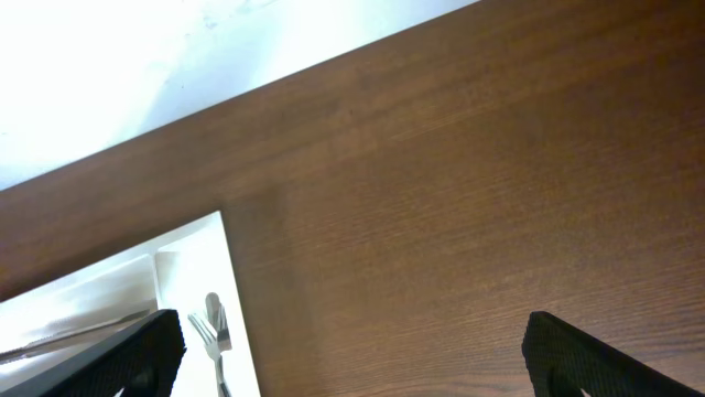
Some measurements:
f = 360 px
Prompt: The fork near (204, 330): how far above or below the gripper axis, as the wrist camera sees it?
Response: down by 9.3 inches

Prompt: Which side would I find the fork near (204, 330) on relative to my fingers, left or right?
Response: left

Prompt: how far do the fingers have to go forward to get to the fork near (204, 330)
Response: 9.2 inches

